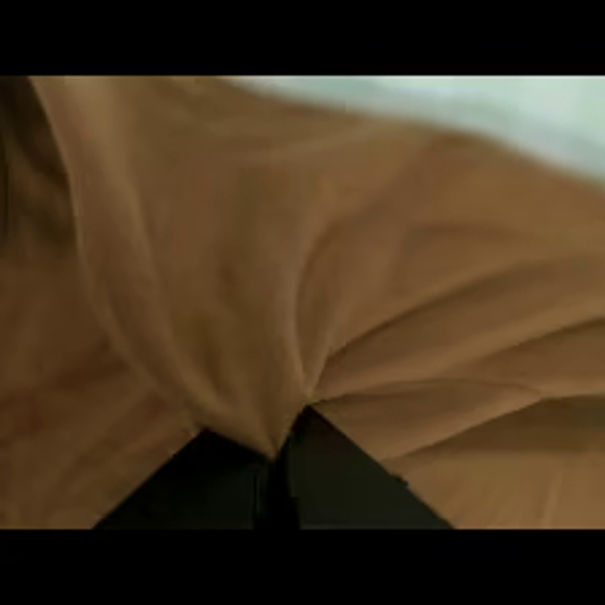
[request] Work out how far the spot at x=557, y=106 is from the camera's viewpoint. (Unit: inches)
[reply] Approx. 12.0 inches.
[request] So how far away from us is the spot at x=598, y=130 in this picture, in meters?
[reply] Approx. 0.319 meters.
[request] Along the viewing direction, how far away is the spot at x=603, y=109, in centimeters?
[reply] Approx. 31.7 centimeters.
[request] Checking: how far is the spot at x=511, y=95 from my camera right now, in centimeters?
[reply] Approx. 29.3 centimeters.
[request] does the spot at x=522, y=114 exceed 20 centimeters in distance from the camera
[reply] Yes.
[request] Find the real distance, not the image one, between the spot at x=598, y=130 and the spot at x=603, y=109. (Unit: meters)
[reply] Approx. 0.010 meters.
